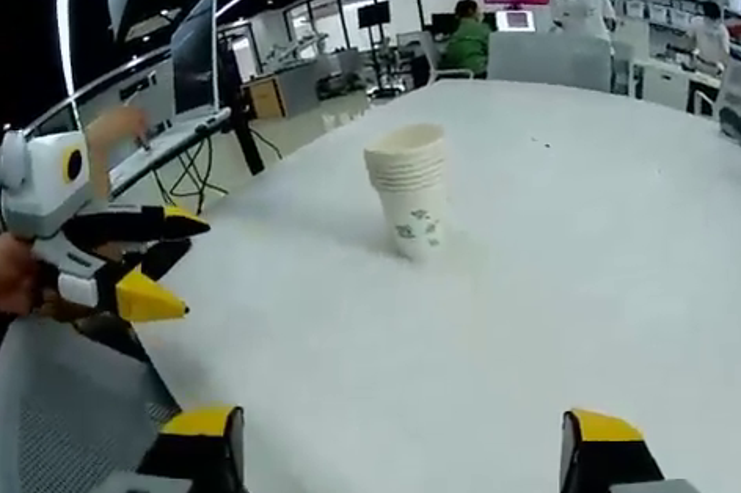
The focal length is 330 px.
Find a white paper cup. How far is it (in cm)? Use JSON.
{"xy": [415, 212], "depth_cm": 28.8}
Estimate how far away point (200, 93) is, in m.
0.486
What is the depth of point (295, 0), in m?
4.531
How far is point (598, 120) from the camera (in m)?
0.608
